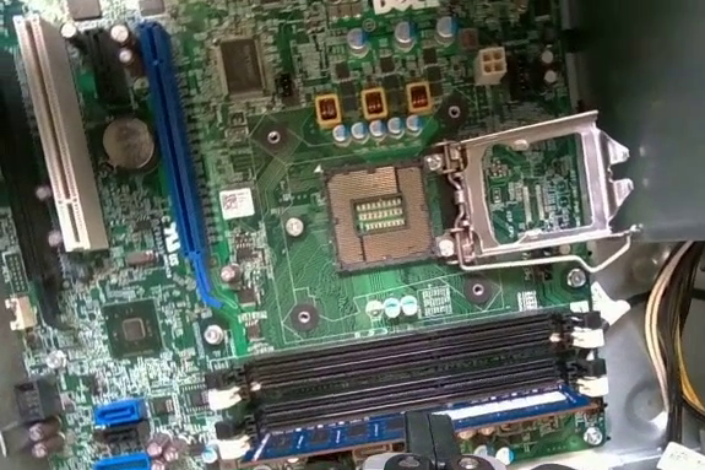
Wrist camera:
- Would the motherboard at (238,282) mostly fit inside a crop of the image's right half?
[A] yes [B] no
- [B]
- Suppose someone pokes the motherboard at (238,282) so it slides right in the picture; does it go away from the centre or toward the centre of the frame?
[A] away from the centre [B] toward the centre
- [B]
